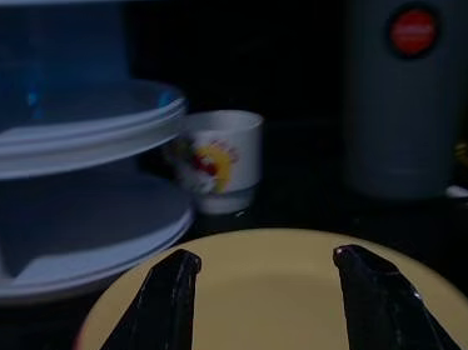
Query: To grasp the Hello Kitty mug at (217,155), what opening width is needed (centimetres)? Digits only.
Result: 8.6
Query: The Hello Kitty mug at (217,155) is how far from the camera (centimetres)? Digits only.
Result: 45.5
